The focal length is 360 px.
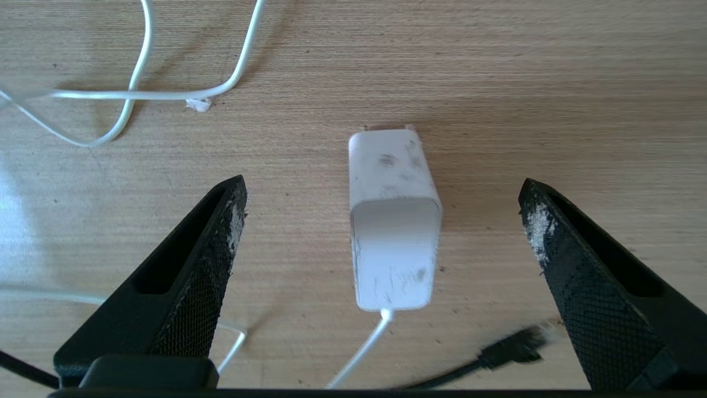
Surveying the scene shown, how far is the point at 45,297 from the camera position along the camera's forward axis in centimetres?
17.7

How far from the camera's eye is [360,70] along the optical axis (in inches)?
5.83

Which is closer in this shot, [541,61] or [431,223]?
[431,223]

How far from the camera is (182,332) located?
0.223 ft

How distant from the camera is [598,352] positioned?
0.076 metres

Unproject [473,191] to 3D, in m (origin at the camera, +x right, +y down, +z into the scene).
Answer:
(0.056, -0.006, 0.166)

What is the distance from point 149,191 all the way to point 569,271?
0.537 ft

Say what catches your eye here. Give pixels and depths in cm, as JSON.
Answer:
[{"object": "black plug", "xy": [516, 345], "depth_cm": 18.9}, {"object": "white adapter", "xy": [395, 243], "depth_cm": 11.6}]

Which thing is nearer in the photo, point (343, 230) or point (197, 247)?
point (197, 247)

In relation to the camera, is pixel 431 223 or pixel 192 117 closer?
pixel 431 223

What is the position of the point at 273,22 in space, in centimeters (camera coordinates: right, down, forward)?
(-3.1, -7.2, 14.1)

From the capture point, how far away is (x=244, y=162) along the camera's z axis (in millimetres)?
157

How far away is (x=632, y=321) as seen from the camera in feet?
0.217

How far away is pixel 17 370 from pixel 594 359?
25.4cm

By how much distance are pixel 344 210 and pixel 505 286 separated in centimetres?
9.2

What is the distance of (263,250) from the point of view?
17.2cm

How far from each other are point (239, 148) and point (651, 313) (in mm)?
145

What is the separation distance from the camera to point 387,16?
0.466ft
